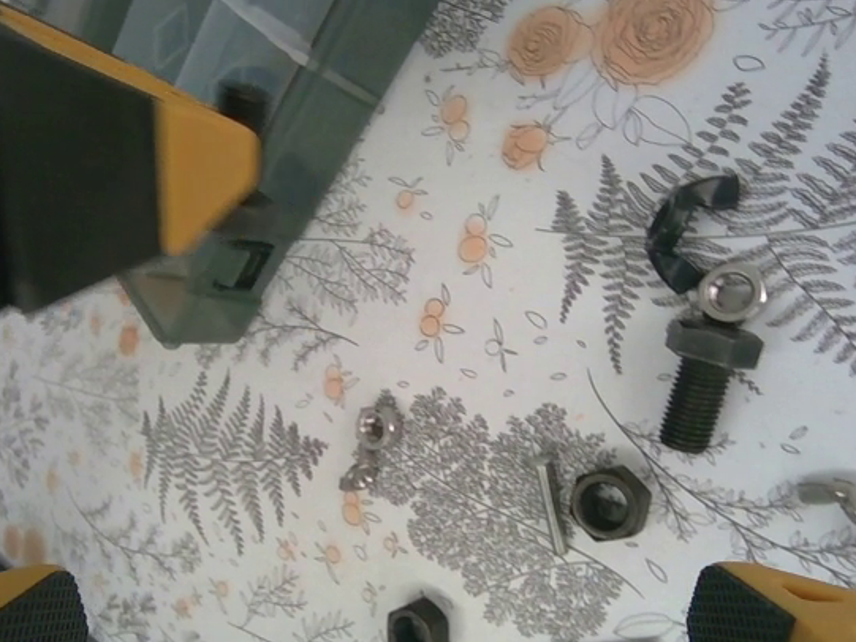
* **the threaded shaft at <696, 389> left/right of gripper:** Right.
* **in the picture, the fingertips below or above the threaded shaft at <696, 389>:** Below.
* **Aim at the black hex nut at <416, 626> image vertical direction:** Down.
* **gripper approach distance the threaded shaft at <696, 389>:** 10 centimeters.
